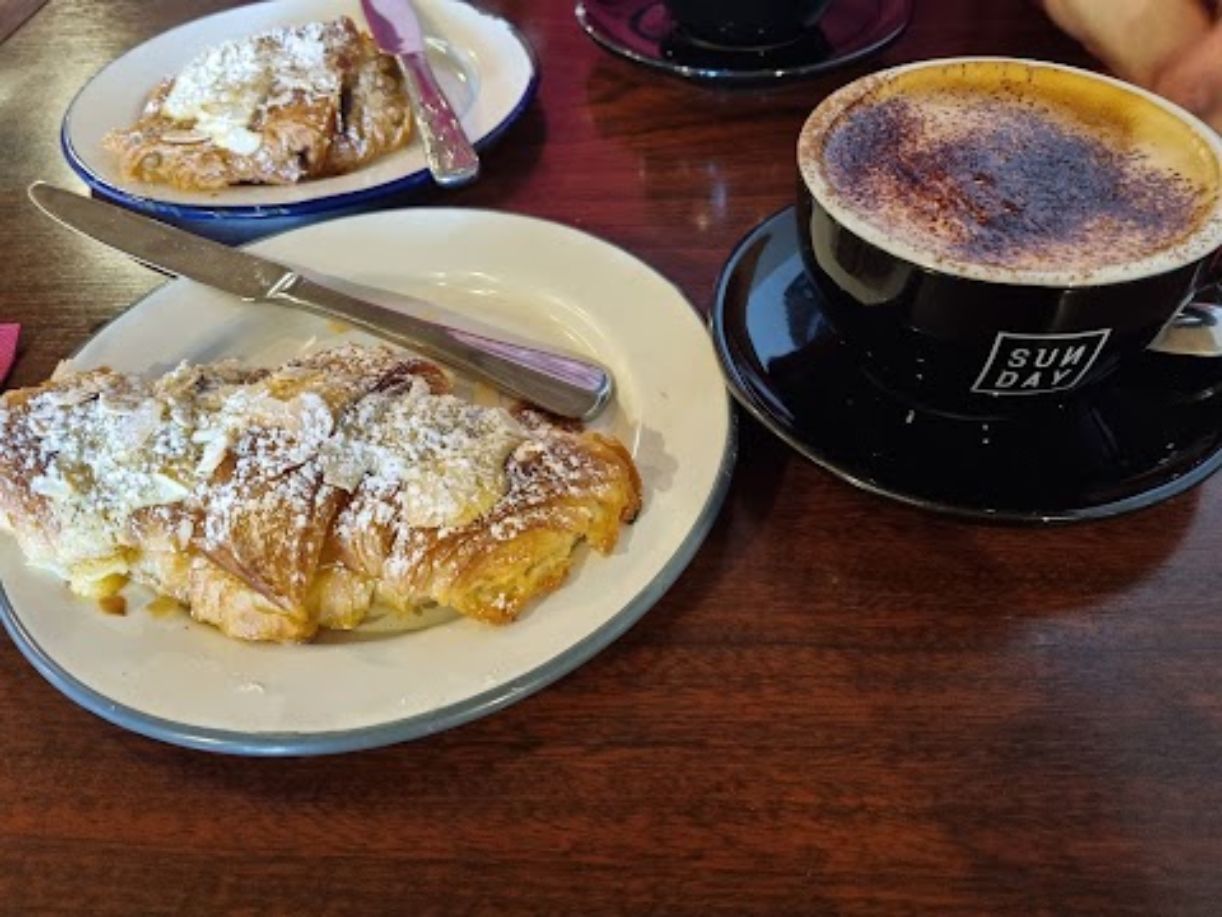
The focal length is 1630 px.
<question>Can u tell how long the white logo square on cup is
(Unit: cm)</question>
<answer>Approximately 3.8 cm</answer>
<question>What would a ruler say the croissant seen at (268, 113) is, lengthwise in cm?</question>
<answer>Approximately 11.7 cm</answer>
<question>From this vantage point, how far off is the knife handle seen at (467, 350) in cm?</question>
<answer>Approximately 53.1 cm</answer>
